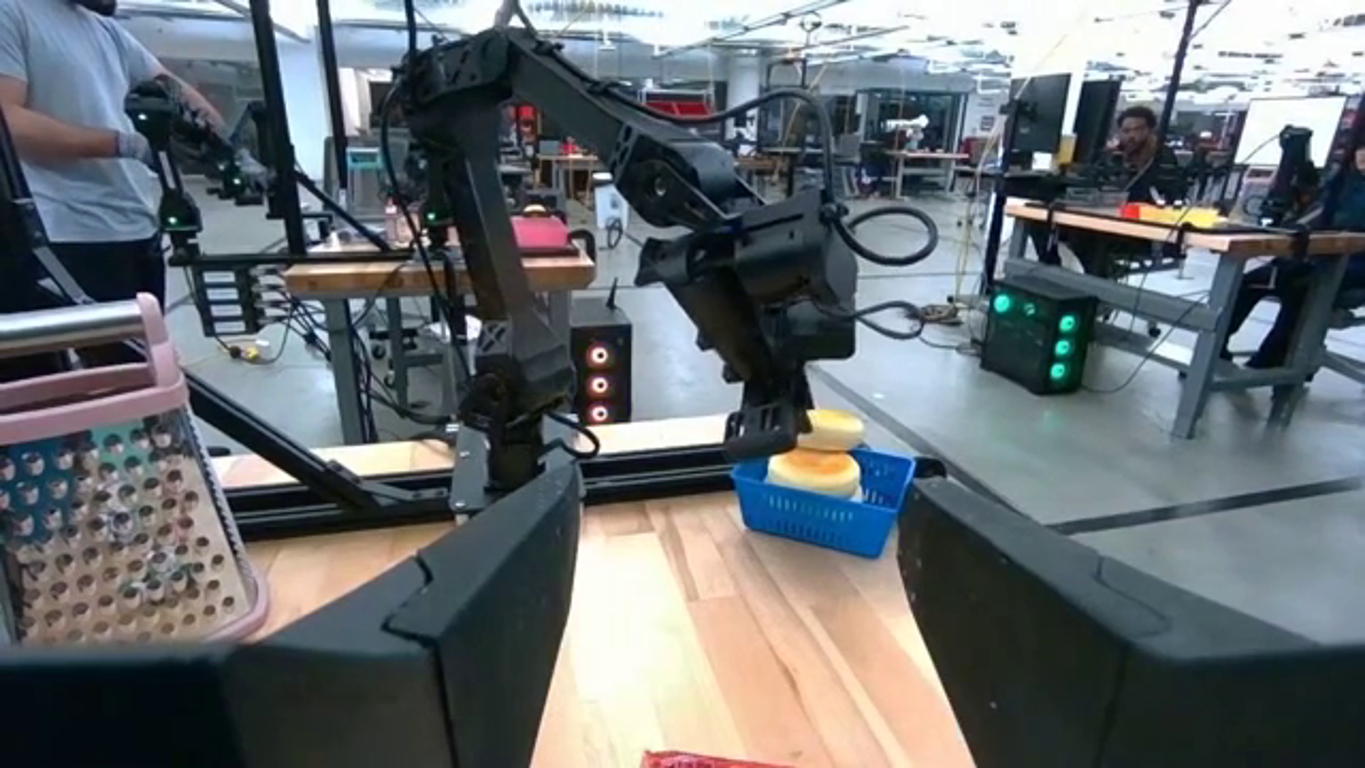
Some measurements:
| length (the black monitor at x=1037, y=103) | 35 cm |
